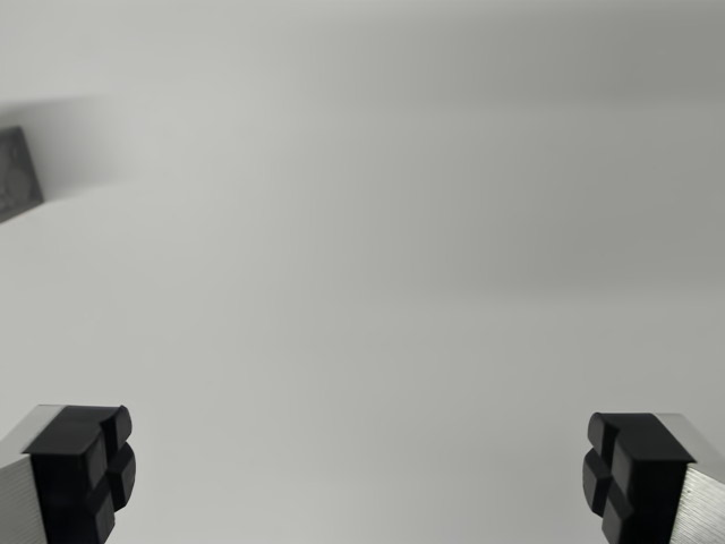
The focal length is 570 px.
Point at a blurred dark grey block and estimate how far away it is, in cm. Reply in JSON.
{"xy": [16, 171], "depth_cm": 37.0}
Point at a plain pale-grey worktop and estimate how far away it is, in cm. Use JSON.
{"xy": [374, 283], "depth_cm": 41.6}
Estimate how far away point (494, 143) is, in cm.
38.3
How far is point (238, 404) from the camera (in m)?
0.449
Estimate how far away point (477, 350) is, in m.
0.434
